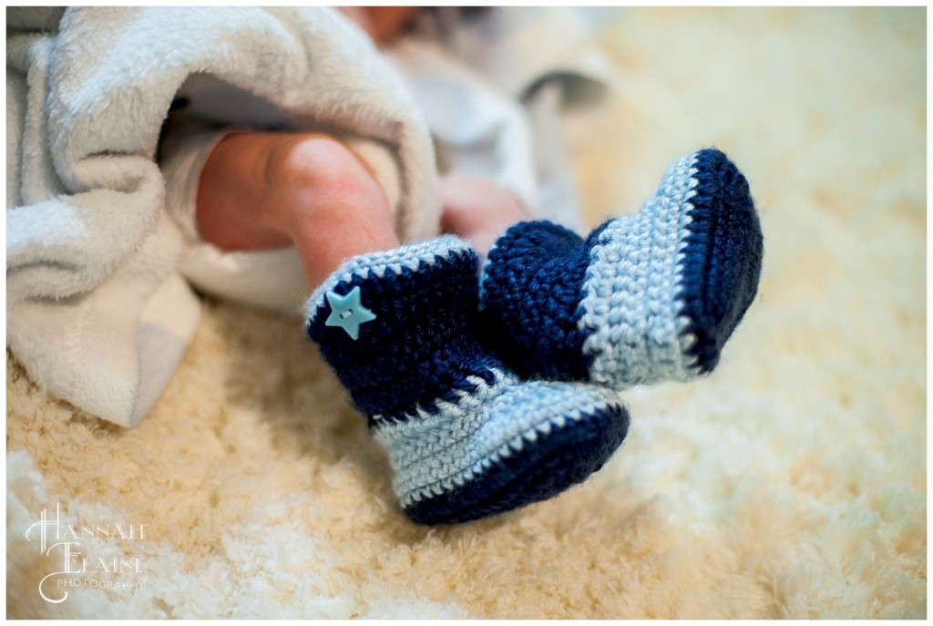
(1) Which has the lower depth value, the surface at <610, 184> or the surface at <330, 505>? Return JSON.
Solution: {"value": "surface at <330, 505>"}
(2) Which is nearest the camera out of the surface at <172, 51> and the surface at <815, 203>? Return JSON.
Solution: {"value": "surface at <172, 51>"}
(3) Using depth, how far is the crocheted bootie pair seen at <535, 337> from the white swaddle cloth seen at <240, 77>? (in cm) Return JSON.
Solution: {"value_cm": 17.2}
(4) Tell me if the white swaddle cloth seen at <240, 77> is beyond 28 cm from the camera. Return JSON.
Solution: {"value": true}
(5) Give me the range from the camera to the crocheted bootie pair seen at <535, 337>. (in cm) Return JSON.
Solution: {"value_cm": 40.5}
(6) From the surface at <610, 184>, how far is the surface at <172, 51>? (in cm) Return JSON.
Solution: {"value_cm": 27.9}
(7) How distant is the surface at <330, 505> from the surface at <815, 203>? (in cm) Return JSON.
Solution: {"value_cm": 33.7}
